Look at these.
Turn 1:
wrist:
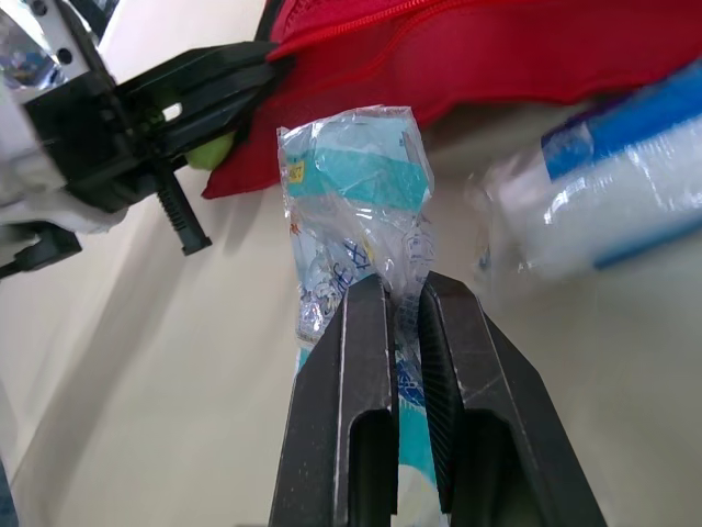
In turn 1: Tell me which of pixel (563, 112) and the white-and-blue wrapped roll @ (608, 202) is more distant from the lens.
Of pixel (563, 112) and the white-and-blue wrapped roll @ (608, 202), the one farther from the camera is pixel (563, 112).
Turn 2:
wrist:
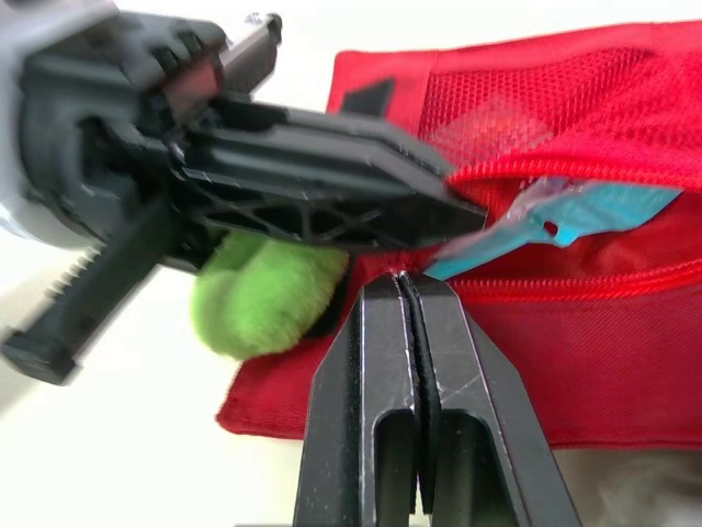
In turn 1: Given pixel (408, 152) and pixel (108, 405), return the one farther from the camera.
Looking at pixel (408, 152) and pixel (108, 405), the one further back is pixel (108, 405).
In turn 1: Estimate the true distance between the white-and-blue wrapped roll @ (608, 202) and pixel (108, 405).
The estimated distance from pixel (108, 405) to the white-and-blue wrapped roll @ (608, 202) is 263 millimeters.
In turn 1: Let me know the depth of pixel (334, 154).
Pixel (334, 154) is at a depth of 103 millimeters.
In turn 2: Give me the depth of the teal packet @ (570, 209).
Along the camera's viewing axis, the teal packet @ (570, 209) is 93 millimeters out.
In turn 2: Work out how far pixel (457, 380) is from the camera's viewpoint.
Pixel (457, 380) is at a depth of 60 millimeters.
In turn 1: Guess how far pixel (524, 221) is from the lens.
The depth of pixel (524, 221) is 108 millimeters.
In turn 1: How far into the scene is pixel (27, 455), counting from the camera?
Measured from the camera, pixel (27, 455) is 286 millimeters away.
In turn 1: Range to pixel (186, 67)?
In camera coordinates, pixel (186, 67) has a depth of 175 millimeters.
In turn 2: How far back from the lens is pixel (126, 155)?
Pixel (126, 155) is at a depth of 95 millimeters.
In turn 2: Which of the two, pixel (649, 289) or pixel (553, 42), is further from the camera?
As for pixel (649, 289) and pixel (553, 42), the farther away is pixel (553, 42).
